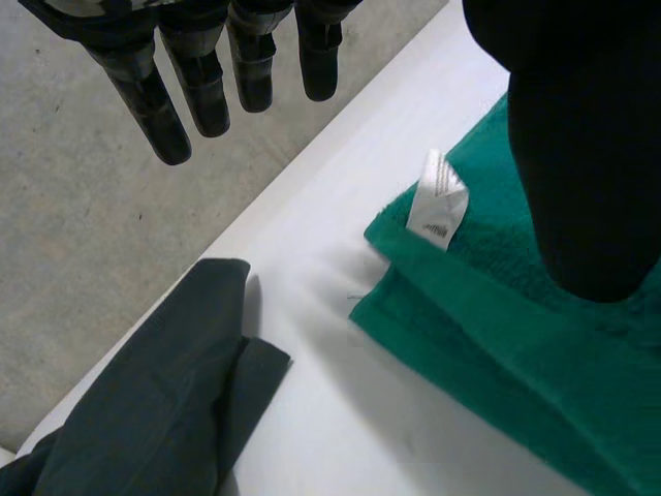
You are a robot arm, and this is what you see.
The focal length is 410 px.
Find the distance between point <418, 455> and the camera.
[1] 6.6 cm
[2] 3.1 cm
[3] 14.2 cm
3
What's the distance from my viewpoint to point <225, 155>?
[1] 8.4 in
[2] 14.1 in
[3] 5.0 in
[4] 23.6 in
4
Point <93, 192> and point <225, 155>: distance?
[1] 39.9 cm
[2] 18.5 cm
2
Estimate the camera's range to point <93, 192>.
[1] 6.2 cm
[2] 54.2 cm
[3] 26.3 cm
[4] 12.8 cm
2
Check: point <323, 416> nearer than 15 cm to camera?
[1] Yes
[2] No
2
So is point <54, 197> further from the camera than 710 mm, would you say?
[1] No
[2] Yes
1
